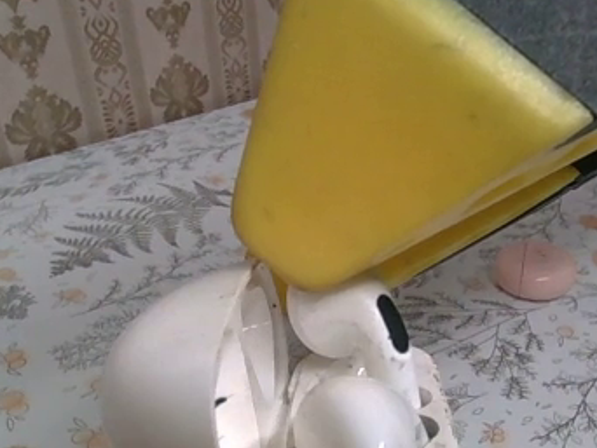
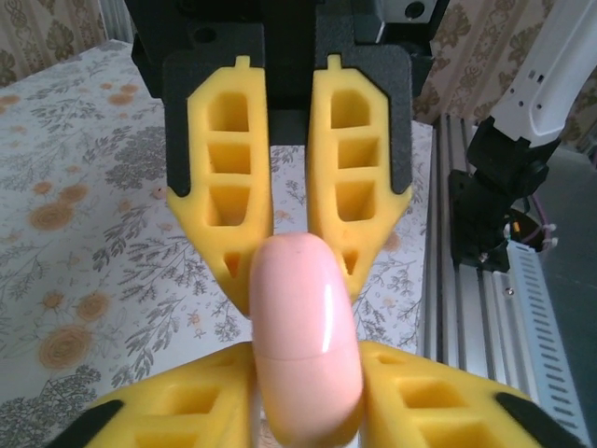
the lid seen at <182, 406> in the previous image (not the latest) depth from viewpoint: 6.0 cm.
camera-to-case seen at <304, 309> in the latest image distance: 6.5 cm.
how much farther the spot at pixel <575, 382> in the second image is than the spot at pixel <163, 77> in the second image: 27.1 cm.
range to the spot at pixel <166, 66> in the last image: 9.2 cm.
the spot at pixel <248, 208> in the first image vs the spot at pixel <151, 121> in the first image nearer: The spot at pixel <248, 208> in the first image.
